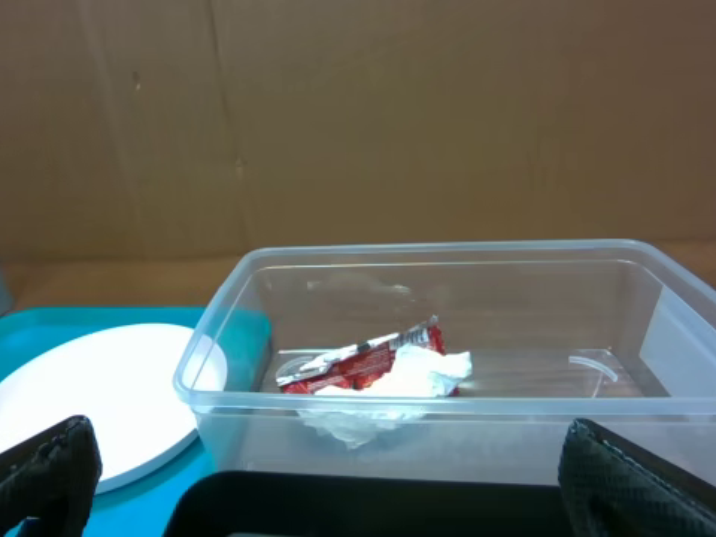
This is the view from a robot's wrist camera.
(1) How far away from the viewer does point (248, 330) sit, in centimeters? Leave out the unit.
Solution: 38
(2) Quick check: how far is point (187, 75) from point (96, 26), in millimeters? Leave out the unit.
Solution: 111
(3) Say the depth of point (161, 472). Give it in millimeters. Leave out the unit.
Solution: 316
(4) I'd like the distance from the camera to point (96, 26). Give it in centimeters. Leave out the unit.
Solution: 52
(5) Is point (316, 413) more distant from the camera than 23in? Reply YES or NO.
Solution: NO
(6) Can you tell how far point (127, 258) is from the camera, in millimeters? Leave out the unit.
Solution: 653
